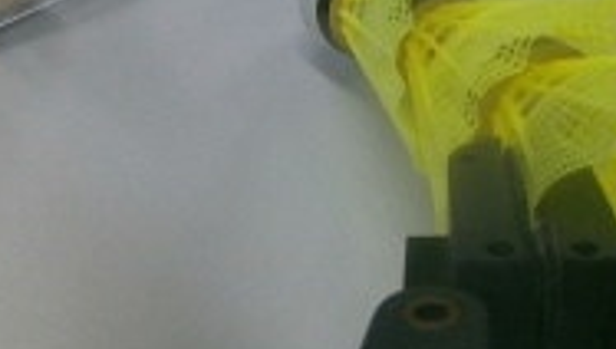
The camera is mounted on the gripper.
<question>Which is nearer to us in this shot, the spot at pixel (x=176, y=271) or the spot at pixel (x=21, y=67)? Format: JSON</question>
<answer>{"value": "spot at pixel (x=176, y=271)"}</answer>
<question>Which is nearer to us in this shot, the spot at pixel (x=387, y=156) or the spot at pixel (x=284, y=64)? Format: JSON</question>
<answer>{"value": "spot at pixel (x=387, y=156)"}</answer>
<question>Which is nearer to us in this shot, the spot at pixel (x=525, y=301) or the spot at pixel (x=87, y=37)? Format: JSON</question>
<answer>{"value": "spot at pixel (x=525, y=301)"}</answer>
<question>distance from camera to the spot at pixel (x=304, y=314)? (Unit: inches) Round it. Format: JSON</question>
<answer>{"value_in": 6}</answer>
